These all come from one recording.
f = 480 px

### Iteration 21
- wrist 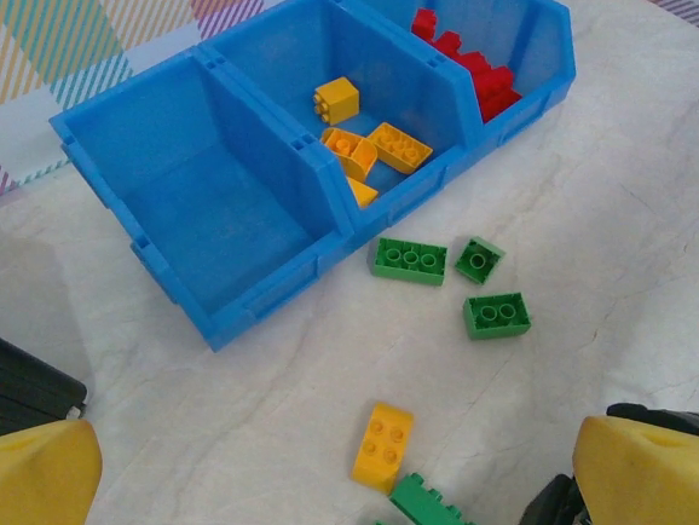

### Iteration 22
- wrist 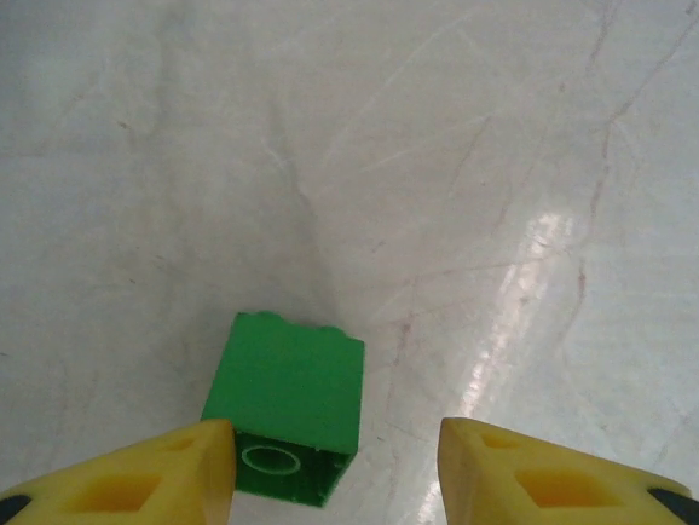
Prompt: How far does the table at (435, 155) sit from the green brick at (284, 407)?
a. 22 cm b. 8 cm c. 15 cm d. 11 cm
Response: b

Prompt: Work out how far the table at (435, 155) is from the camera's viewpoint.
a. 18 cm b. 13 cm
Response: b


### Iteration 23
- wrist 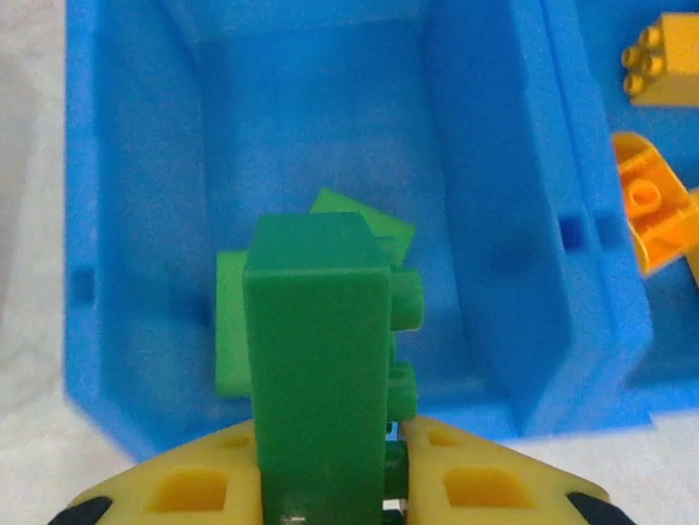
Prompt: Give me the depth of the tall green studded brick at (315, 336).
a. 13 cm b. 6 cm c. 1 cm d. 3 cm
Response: b

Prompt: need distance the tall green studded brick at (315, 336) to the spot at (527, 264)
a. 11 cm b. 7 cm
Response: a

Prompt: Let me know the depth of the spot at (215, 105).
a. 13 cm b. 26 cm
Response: b

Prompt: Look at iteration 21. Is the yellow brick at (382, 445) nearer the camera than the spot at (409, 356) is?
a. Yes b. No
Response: a

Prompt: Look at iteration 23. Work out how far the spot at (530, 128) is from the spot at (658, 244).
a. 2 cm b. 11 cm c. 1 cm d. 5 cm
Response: b

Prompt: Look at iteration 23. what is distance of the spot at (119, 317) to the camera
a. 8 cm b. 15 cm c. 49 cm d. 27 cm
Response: b

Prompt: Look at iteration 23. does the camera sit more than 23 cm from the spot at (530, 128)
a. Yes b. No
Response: b

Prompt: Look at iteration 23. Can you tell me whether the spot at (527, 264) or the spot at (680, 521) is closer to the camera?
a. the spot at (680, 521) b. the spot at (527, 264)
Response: b

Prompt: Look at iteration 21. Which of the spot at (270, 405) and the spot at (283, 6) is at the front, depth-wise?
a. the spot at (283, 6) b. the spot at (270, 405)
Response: b

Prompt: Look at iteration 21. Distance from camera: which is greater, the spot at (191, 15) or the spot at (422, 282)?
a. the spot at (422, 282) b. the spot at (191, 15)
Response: b

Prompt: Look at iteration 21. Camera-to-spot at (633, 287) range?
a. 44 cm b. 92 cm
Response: a

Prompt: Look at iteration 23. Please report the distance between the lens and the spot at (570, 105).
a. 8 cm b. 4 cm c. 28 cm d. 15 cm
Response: d

